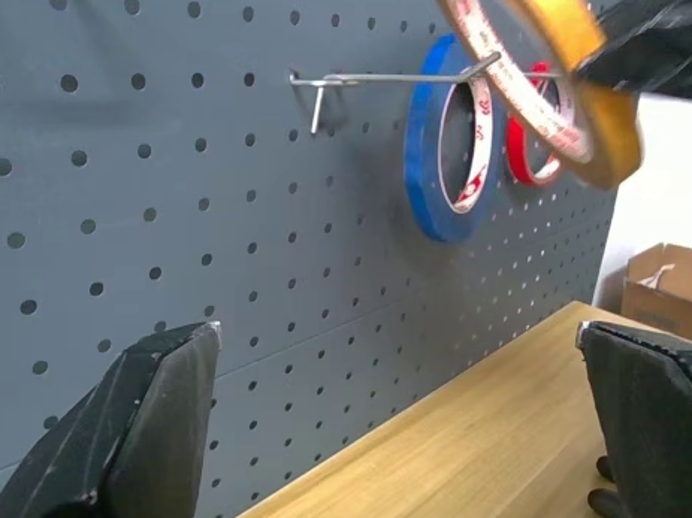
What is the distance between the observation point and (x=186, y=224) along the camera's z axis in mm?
264

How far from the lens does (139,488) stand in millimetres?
67

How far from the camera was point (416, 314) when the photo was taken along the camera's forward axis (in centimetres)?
42.2

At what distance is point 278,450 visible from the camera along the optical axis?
0.357m

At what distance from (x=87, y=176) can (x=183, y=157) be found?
0.136ft

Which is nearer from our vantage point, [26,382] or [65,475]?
[65,475]

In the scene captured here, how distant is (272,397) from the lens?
33.8 cm

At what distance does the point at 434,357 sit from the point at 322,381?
4.72 inches

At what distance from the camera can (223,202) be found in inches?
10.80

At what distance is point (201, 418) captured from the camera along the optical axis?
0.092m

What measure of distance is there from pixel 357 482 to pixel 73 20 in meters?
0.290

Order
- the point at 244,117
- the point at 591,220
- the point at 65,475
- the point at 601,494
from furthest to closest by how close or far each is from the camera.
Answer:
1. the point at 591,220
2. the point at 601,494
3. the point at 244,117
4. the point at 65,475

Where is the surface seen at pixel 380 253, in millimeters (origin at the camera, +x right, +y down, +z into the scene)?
(22, -3, 372)

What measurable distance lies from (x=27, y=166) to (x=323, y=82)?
0.461 ft

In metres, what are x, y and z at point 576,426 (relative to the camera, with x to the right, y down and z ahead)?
(0.171, 0.125, 0.427)

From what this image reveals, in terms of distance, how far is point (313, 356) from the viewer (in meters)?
0.352

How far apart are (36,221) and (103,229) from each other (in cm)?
2.6

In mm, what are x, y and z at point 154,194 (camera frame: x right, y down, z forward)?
(-79, -26, 247)

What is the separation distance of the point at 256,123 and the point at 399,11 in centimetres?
10.7

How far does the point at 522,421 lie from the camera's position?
42.8 centimetres

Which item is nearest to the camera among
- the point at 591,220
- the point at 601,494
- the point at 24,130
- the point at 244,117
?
the point at 24,130

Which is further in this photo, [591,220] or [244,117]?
[591,220]

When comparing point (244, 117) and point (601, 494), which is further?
point (601, 494)
